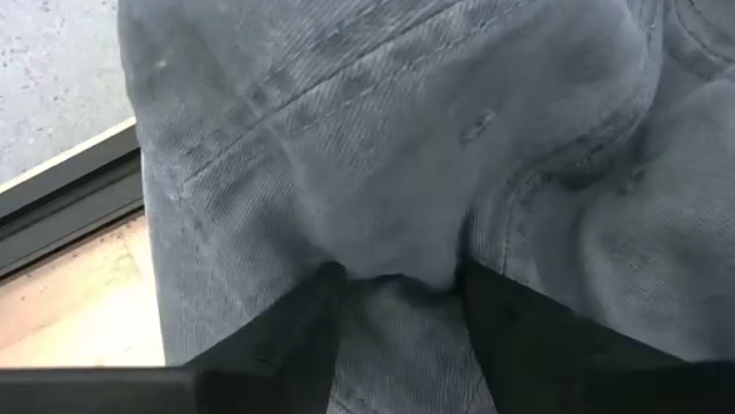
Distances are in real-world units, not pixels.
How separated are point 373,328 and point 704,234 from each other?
0.277ft

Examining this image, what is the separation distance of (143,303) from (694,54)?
17.5cm

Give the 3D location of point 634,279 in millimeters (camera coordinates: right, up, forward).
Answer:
(68, -19, 104)

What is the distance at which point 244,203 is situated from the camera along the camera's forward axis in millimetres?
94

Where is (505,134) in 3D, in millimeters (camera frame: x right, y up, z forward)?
(32, 17, 96)

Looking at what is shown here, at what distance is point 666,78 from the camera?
0.355 ft

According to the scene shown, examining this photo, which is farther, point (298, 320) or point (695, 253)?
point (695, 253)

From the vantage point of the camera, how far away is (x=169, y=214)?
0.10 metres

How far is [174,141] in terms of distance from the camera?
95 millimetres

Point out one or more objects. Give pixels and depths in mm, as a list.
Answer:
- cloth (391, 138): 88 mm

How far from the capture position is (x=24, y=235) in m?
0.12

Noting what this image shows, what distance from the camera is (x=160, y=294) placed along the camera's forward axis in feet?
0.36

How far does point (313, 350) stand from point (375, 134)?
45mm

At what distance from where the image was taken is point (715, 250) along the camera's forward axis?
0.10 metres

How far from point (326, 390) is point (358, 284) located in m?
0.03

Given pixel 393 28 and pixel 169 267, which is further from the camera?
pixel 169 267

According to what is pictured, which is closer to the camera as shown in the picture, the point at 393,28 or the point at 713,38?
the point at 393,28

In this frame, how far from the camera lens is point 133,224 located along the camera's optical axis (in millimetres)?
126
